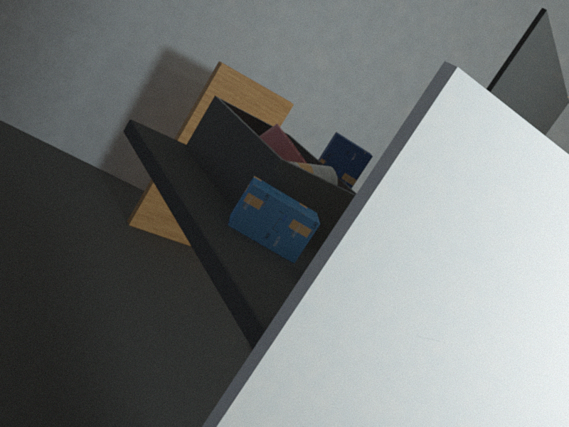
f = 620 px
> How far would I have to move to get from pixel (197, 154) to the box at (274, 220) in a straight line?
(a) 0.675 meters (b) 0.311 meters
b
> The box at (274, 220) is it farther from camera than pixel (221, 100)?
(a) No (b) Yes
a
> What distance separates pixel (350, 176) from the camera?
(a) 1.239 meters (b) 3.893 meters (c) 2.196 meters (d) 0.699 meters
a
